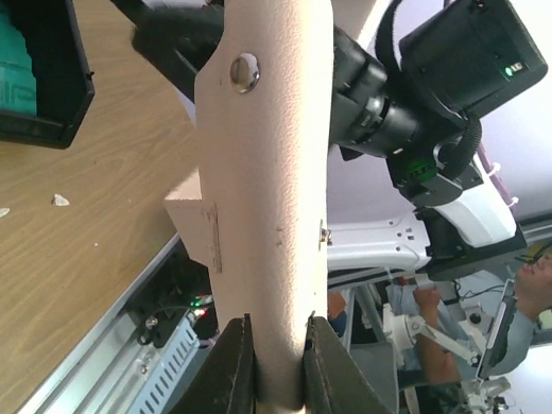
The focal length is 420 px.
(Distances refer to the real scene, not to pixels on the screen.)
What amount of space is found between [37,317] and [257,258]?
37.7cm

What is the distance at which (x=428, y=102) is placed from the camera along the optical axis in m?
0.24

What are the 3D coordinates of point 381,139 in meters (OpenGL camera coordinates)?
(0.066, 0.042, -0.261)

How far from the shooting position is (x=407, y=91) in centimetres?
25.4

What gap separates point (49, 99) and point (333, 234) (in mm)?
343

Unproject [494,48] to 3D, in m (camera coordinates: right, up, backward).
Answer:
(0.115, 0.084, -0.216)

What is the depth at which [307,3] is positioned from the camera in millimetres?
69

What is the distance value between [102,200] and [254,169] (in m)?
0.46

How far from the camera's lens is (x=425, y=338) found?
147.0cm

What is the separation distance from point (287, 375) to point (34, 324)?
14.49 inches

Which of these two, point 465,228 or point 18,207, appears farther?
point 465,228

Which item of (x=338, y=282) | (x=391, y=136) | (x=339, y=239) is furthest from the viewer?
(x=338, y=282)

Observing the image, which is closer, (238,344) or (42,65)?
(238,344)

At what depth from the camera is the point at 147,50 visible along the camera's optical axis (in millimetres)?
142

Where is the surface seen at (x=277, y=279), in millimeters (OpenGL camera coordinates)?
(0, -13, -74)

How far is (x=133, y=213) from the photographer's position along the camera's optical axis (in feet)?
1.72

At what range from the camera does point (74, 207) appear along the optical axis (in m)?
0.45

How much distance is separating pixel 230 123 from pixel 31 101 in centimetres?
42.5

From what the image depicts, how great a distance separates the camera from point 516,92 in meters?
0.24

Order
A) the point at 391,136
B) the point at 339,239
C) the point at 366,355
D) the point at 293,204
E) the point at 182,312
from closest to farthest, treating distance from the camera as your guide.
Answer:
the point at 293,204, the point at 391,136, the point at 339,239, the point at 182,312, the point at 366,355

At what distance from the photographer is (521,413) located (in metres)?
3.82

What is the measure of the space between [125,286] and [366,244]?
0.28m

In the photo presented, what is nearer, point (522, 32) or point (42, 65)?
point (522, 32)
